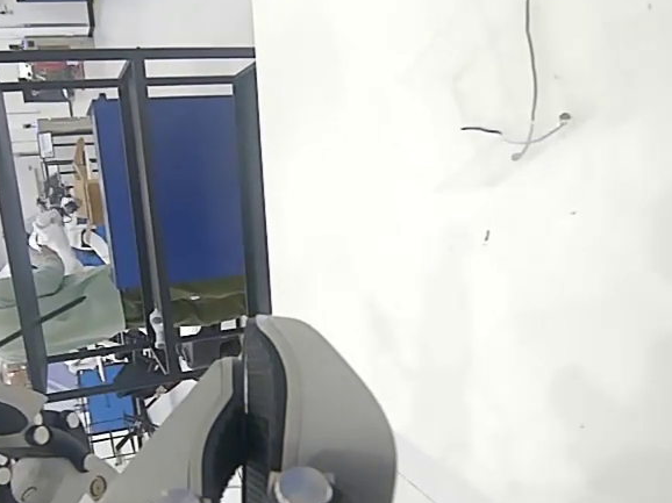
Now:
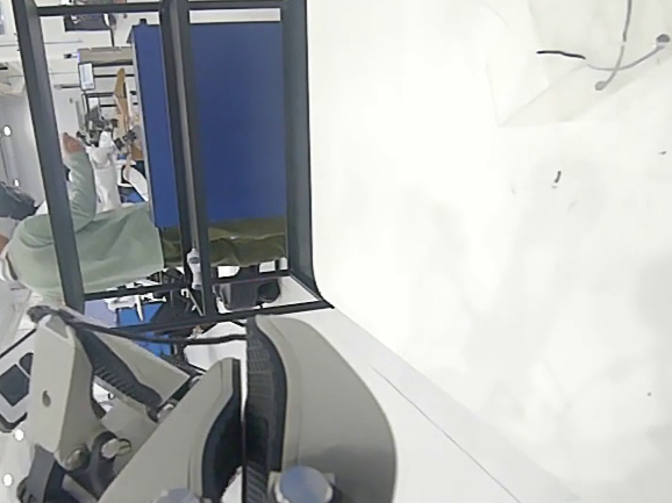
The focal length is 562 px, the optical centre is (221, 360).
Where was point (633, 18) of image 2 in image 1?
[538, 99]
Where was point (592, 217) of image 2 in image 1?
[519, 270]
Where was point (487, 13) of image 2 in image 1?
[416, 94]
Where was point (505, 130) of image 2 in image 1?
[438, 195]
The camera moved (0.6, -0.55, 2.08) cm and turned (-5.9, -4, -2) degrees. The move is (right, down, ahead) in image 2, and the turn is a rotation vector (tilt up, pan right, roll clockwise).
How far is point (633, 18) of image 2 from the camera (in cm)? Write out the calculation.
Match in image 1: (538, 99)
Lens distortion: too large to triangulate
Estimated depth ≈ 29.2 cm
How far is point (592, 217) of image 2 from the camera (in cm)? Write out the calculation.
Match in image 1: (519, 270)
Lens distortion: small
Corrected for the turn = (519, 270) rotated by (5.9, 4, 2) degrees = (583, 216)
Disparity in x = 583 - 592 = -9 px, too small to triangulate
Estimated depth ≈ 33.8 cm
